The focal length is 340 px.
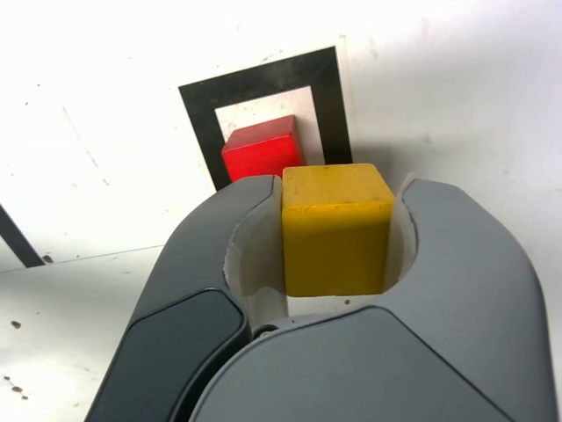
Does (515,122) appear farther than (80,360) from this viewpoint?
No

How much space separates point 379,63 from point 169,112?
0.436ft

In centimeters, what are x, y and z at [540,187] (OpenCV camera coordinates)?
(17.9, -1.6, 23.1)

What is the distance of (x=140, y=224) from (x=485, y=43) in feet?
0.844

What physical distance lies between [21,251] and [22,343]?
12.9 cm

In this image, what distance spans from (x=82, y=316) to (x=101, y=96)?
0.705 feet

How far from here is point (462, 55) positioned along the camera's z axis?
0.194m

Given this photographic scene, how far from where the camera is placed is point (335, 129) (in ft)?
0.719

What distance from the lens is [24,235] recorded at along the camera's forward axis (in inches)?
10.91

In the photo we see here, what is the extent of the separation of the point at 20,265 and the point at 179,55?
0.234 meters

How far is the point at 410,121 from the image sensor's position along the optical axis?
0.702ft

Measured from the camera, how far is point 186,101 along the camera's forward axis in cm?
21.6

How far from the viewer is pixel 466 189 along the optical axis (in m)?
0.235

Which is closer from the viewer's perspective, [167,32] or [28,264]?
[167,32]

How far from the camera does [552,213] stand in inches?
9.47

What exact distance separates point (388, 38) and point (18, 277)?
350mm

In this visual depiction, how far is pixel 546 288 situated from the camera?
0.276 metres

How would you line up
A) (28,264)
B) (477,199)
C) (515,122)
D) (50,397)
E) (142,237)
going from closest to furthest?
1. (515,122)
2. (477,199)
3. (142,237)
4. (28,264)
5. (50,397)

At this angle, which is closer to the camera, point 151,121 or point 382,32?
point 382,32

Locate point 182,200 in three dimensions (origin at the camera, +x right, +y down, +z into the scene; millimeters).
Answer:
(-71, -8, 252)

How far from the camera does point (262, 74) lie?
20.5 cm

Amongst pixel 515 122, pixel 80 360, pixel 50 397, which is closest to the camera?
pixel 515 122

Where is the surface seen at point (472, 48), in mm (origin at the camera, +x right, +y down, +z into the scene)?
(110, -92, 192)
